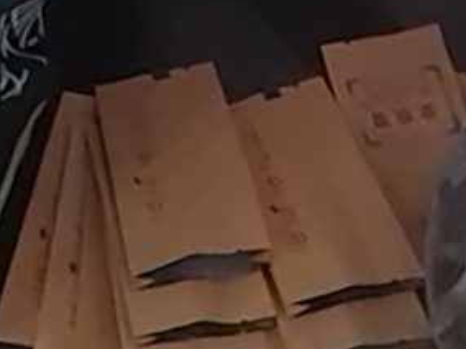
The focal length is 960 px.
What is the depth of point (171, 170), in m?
0.370
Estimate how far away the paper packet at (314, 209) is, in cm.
37.0
